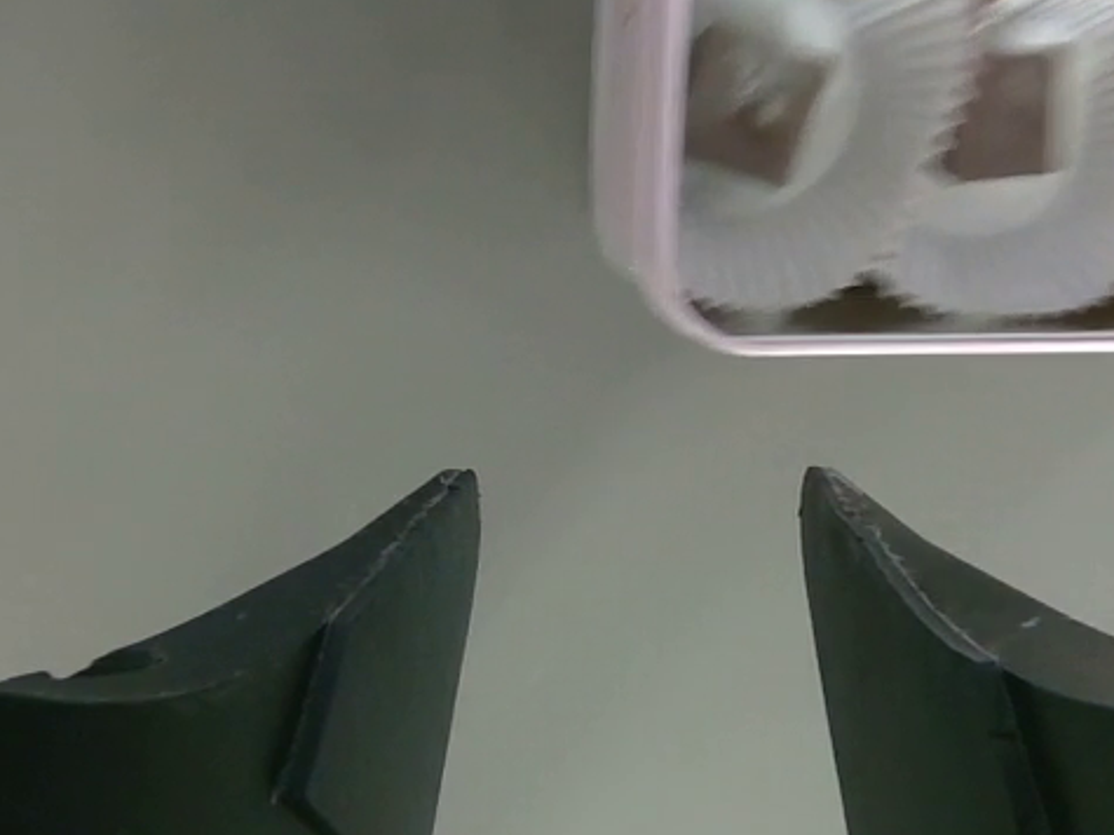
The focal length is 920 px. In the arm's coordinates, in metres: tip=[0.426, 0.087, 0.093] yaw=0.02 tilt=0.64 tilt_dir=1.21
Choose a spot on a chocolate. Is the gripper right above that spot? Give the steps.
Chocolate: at (751, 92)
Going straight down, the gripper lands at: (558, 372)
Error right in the picture: about 0.036 m
Error up in the picture: about 0.063 m
Picture right, in the arm's axes = (cos(yaw), sin(yaw)) = (cos(0.02), sin(0.02)) = (1.000, 0.020)
Picture up, in the arm's axes = (-sin(yaw), cos(yaw)) = (-0.020, 1.000)
Move = error right * picture right + error up * picture up = 0.036 * (1.000, 0.020) + 0.063 * (-0.020, 1.000) = (0.035, 0.064) m
Goal = tip + move = (0.426, 0.087) + (0.035, 0.064) = (0.461, 0.151) m
Length of the move = sqrt(0.035^2 + 0.064^2) = 0.073 m
Lined up (within 0.02 m)? 0.073 >= 0.02, so no
